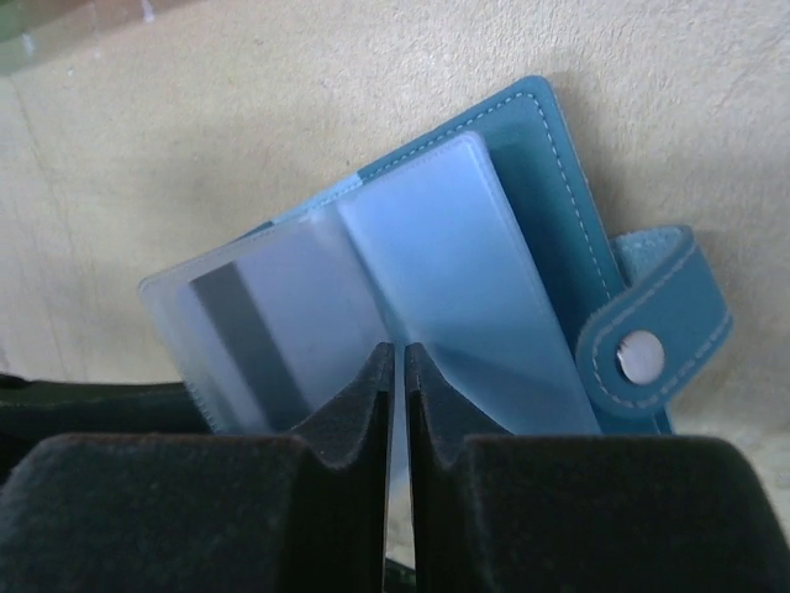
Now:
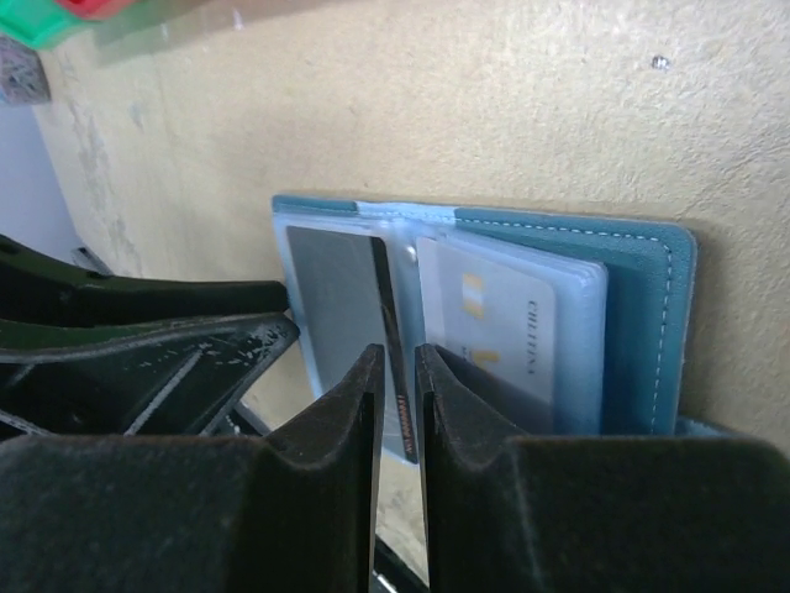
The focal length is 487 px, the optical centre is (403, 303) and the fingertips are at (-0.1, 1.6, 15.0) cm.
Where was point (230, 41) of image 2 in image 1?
[136, 38]
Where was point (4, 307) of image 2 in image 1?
out of view
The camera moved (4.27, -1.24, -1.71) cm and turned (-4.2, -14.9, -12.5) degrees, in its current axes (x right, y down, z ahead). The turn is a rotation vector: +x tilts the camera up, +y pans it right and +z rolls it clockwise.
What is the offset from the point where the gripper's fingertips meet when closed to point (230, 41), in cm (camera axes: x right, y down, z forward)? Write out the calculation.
Same point in image 1: (136, 38)
Lens distortion: small
Without the rotation = (136, 38) rotated by (4.2, 14.9, 12.5) degrees = (336, -21)
Disparity in x = 336 - 230 = 106 px
Pixels from centre = 336 - 403 = -67 px
Depth = (focal length * move right - pixels from centre * move ahead) / disparity = (487 * 4.27 - (-67) * (-1.71)) / 106 = (2079.49 - 114.57) / 106 = 1964.92 / 106 = 18.5 cm
Right of the camera ≈ -6.7 cm
Down from the camera ≈ -10.1 cm
From the fingertips = (right, down, depth) - fingertips = (-6.7, -10.1, 18.5) - (-0.1, 1.6, 15.0) = (-6.6, -11.7, 3.5) cm
Would the fingertips close on that exact spot? no
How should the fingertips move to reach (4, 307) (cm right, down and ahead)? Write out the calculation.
Same point in image 1: out of view, so can't triangulate
Depth ≈ 18.4 cm
Right of the camera ≈ -15.3 cm
Down from the camera ≈ 0.1 cm
From the fingertips = (right, down, depth) - fingertips = (-15.3, 0.1, 18.4) - (-0.1, 1.6, 15.0) = (-15.2, -1.5, 3.4) cm
Would the fingertips close on that exact spot? no
